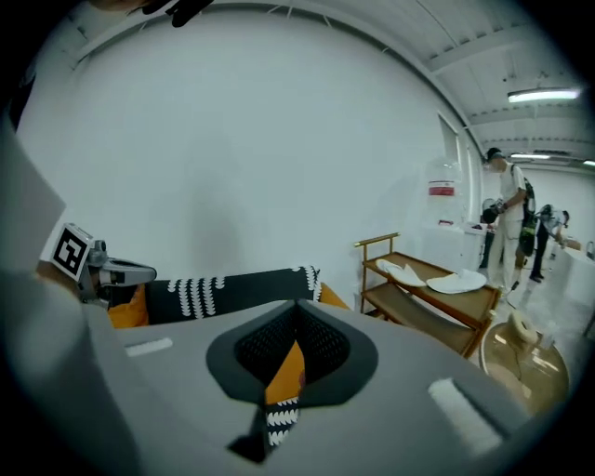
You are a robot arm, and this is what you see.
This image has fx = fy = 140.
(1) Tell me whether pixel (351,137) is closer to the camera than the sofa @ (233,287).
Solution: no
(2) Which has the lower depth value, pixel (410,271) or pixel (194,270)? Answer in a sentence.
Solution: Out of pixel (410,271) and pixel (194,270), closest to the camera is pixel (410,271).
(3) Distance of pixel (379,284) from the lens in cm? Answer in a sentence.
Solution: From where the picture was taken, pixel (379,284) is about 85.9 cm away.
(4) Give the depth of pixel (293,138) relative to the camera. Use cm. Answer in a sentence.
Solution: The distance between the camera and pixel (293,138) comes out to 64.3 cm.
(5) please estimate depth for pixel (319,268)
Use cm. Tell me briefly.
Solution: From the lens, pixel (319,268) is about 80.7 cm away.
(6) If I'm looking through this camera, how far away is pixel (334,204) in cm? Tell me briefly.
Solution: The depth of pixel (334,204) is 76.7 cm.
(7) Could you work out the distance between pixel (194,270) and the sofa @ (233,287) in cm? Answer in a sentence.
Solution: The vector from pixel (194,270) to the sofa @ (233,287) has a length of 22.9 cm.
